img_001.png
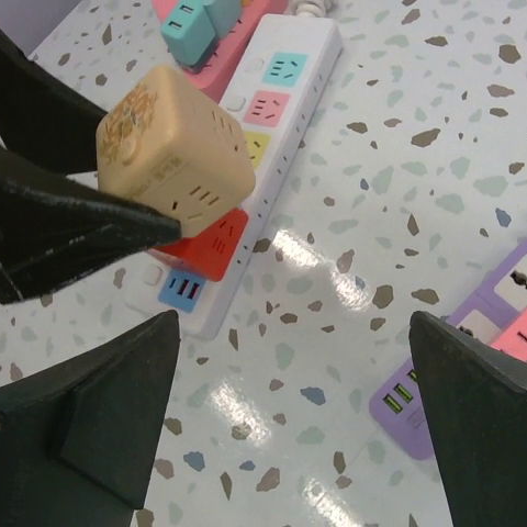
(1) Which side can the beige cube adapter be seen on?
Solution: left
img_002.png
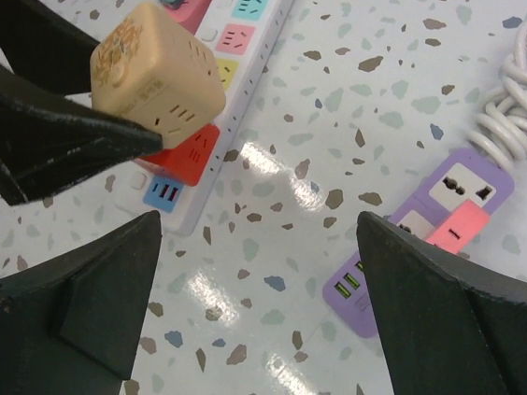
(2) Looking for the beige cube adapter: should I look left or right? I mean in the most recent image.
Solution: left
